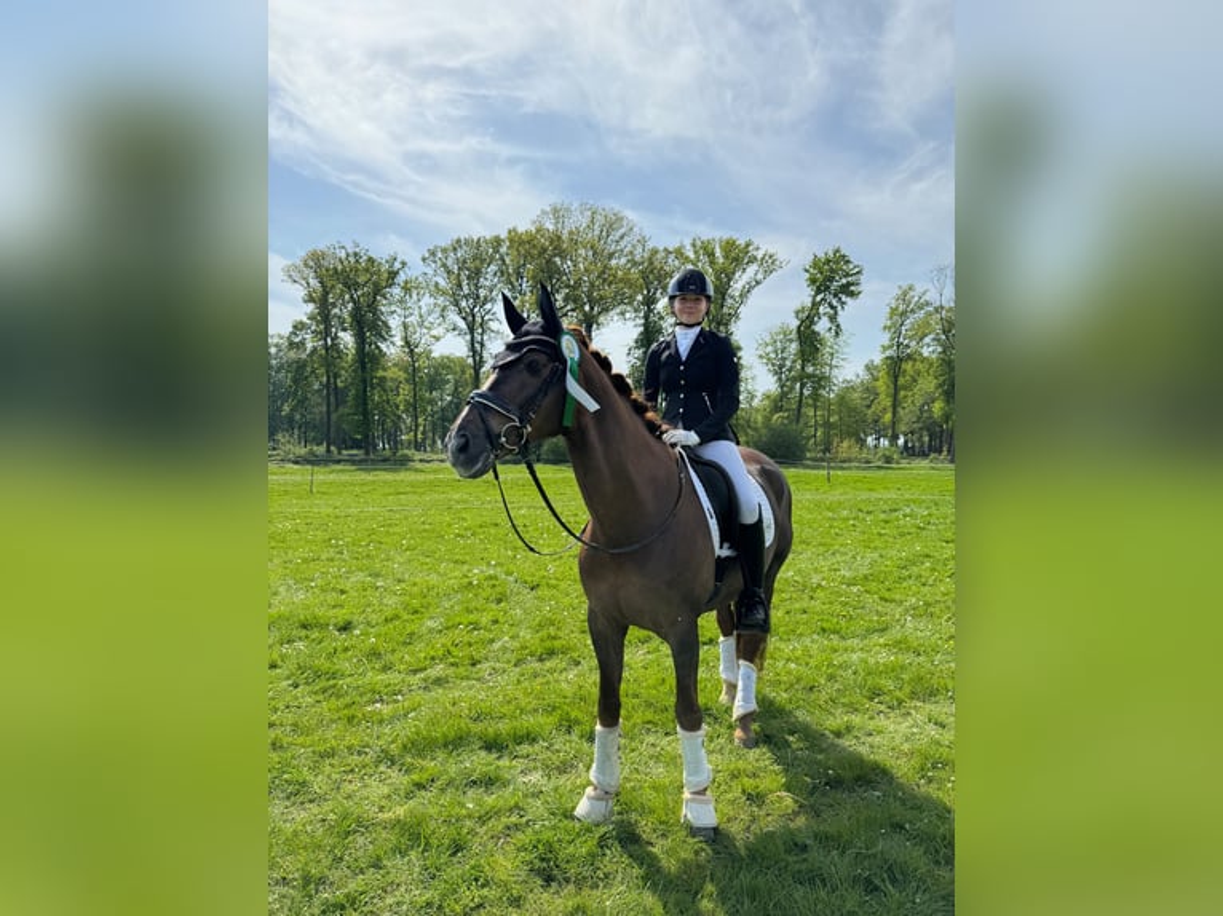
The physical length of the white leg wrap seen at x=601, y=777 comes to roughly 37 cm.
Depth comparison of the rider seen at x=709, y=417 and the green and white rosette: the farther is the rider.
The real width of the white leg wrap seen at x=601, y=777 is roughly 10 cm.
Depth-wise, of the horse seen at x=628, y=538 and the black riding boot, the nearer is the horse.
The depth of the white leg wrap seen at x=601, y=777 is 274 cm.
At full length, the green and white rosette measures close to 32 cm.
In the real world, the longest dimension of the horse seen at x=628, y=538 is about 210 cm.
